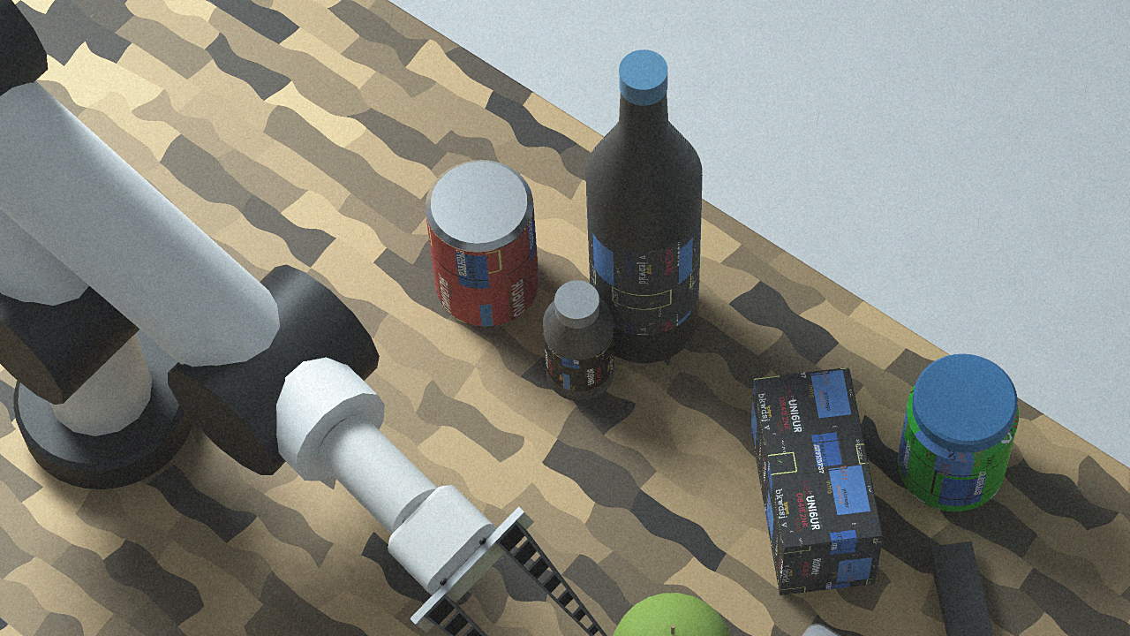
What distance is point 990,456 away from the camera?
170.9 centimetres

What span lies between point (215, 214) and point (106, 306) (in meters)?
0.261

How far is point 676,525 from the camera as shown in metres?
1.780

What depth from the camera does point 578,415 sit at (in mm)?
1824

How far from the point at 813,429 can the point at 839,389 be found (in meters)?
0.036

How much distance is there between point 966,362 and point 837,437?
9.8cm

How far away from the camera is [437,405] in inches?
72.11

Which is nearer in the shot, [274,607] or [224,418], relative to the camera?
[224,418]

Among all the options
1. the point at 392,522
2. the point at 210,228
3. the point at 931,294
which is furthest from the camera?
the point at 931,294

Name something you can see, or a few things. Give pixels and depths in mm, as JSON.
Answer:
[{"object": "jar", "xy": [958, 433], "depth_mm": 1696}, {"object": "can", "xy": [483, 242], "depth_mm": 1768}]

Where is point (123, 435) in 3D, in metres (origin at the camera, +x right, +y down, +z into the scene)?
(-0.301, 0.080, 1.787)

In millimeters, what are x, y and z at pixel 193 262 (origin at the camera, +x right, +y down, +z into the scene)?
(-228, -34, 1609)

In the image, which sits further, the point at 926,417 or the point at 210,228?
the point at 210,228

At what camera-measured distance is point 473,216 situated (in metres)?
1.778

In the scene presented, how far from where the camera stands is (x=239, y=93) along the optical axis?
6.463 ft

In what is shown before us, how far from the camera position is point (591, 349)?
1770 millimetres

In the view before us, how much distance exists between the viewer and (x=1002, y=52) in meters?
2.850

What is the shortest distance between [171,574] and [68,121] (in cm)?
35.9
